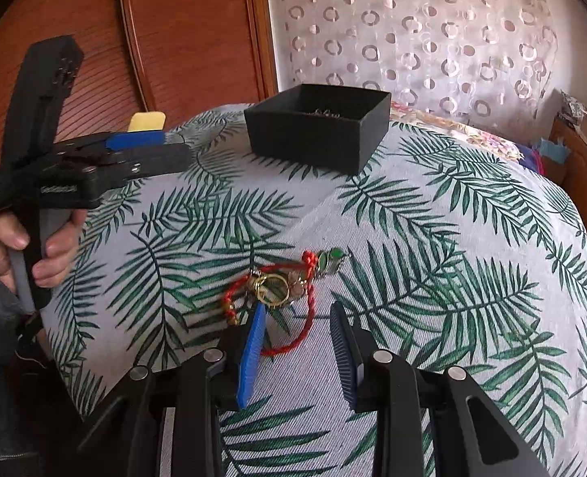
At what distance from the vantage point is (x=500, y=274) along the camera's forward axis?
13.3 cm

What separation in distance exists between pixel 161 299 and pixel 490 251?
24.6 cm

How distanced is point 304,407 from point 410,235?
134mm

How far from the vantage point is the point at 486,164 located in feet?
0.757

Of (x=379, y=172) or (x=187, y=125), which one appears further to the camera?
(x=187, y=125)

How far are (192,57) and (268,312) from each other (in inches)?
44.39

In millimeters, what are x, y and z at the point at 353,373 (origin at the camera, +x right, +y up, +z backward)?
(20, -44, -72)

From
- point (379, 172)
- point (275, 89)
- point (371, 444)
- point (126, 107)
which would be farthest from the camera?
point (275, 89)

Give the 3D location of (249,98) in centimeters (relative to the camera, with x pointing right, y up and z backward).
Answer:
(-24.3, 76.2, -119.6)

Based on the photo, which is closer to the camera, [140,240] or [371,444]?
[371,444]

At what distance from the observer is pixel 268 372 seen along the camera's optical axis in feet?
0.379

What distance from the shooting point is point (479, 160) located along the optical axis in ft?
0.777

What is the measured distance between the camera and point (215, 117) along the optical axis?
414 mm

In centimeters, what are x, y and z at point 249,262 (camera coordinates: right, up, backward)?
(-3.0, -1.6, -16.8)

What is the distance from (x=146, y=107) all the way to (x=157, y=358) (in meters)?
0.952

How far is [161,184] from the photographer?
263mm

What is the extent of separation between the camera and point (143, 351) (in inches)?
4.97

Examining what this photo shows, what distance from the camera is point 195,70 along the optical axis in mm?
842

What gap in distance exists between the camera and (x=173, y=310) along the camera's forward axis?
14.7cm

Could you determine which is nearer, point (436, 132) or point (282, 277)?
point (282, 277)

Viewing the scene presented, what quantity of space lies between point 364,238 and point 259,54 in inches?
55.06

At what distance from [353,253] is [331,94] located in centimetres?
23.8

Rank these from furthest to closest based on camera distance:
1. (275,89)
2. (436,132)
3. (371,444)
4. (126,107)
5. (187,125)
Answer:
(275,89)
(126,107)
(187,125)
(436,132)
(371,444)
